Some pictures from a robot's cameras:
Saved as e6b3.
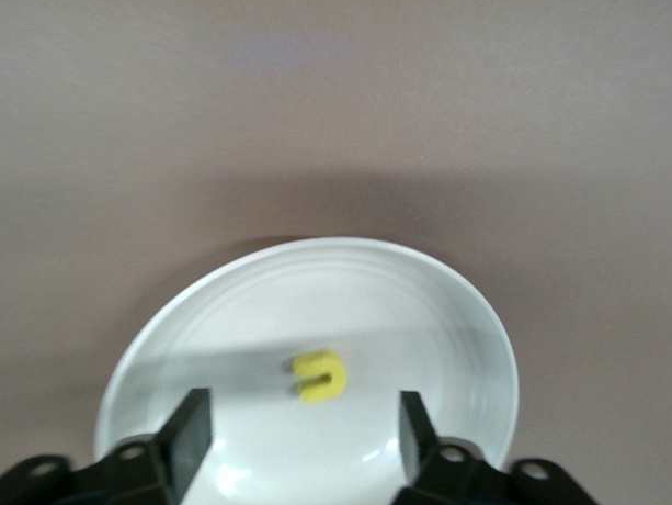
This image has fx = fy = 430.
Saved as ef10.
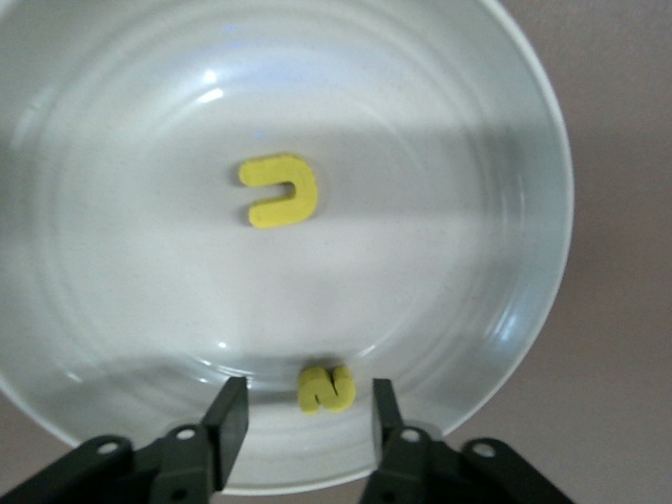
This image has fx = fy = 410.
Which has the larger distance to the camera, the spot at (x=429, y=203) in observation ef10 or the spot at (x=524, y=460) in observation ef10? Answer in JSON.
{"answer": "spot at (x=429, y=203) in observation ef10"}
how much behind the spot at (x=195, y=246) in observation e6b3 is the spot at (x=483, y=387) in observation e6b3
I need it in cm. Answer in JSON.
{"answer_cm": 3.3}
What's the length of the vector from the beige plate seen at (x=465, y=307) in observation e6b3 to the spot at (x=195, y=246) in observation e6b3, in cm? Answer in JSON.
{"answer_cm": 12.7}
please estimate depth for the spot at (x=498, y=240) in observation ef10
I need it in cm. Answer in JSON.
{"answer_cm": 15.2}
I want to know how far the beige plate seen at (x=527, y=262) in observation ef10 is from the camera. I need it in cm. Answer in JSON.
{"answer_cm": 15.1}
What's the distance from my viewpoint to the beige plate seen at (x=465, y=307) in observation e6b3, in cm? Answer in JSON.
{"answer_cm": 20.0}
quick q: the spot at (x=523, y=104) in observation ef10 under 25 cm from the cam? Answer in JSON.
{"answer": true}
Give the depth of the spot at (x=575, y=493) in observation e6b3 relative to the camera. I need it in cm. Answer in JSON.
{"answer_cm": 9.5}
